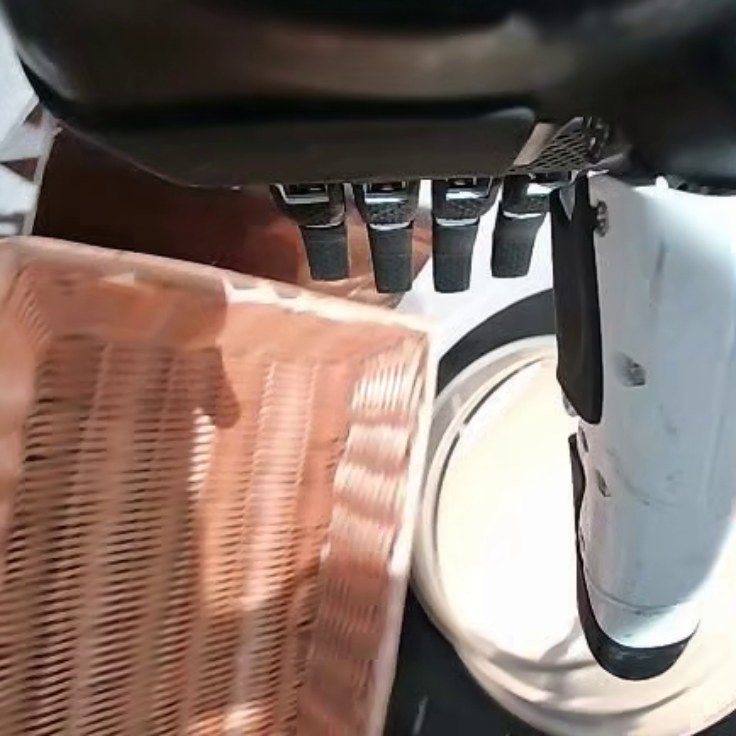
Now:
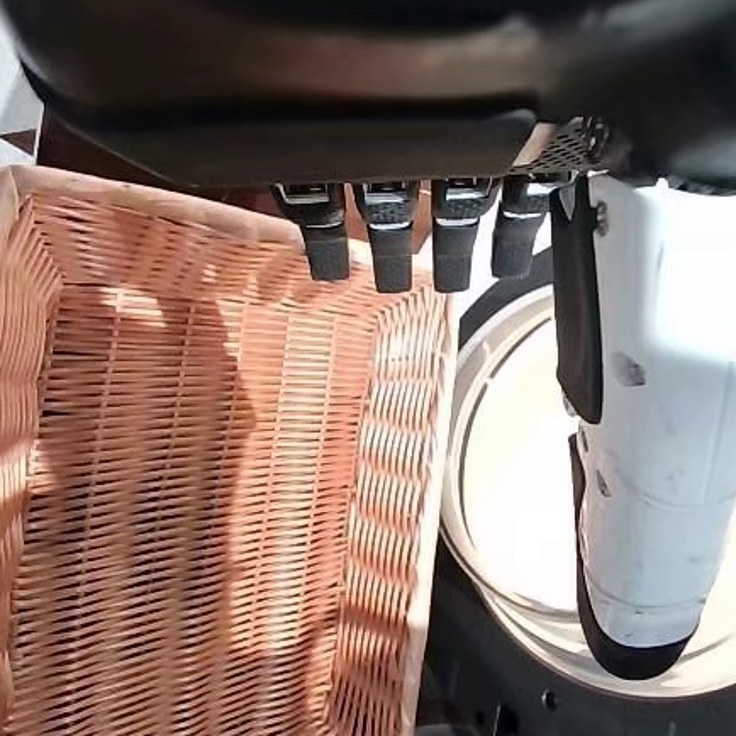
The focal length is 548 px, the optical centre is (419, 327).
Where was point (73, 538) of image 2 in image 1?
[50, 578]
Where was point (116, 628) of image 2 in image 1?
[86, 667]
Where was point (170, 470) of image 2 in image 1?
[145, 513]
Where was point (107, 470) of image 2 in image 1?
[84, 513]
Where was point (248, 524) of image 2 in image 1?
[221, 565]
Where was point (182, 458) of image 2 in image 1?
[157, 501]
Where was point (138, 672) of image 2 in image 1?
[106, 710]
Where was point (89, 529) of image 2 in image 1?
[64, 570]
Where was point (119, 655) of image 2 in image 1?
[88, 693]
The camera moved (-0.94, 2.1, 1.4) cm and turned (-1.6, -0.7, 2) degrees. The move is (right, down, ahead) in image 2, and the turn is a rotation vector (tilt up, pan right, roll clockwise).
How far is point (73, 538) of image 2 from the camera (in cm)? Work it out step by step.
In image 1: (50, 578)
Lens distortion: small
Corrected for the turn = (50, 578) rotated by (1.6, 0.7, -2) degrees = (73, 570)
Parallax in y = 570 - 538 = 32 px
Pixels from centre = 570 - 327 = 243 px
Depth = (focal length · move down - pixels from centre · move ahead) / parallax = (548 · 2.1 - 243 · 1.4) / 32 = (1150.8 - 340.2) / 32 = 810.6 / 32 = 25.3 cm
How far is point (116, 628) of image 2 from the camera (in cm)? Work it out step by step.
In image 1: (86, 667)
Lens distortion: small
Corrected for the turn = (86, 667) rotated by (1.6, 0.7, -2) degrees = (112, 655)
Parallax in y = 655 - 628 = 27 px
Pixels from centre = 655 - 327 = 328 px
Depth = (focal length · move down - pixels from centre · move ahead) / parallax = (548 · 2.1 - 328 · 1.4) / 27 = (1150.8 - 459.2) / 27 = 691.6 / 27 = 25.6 cm
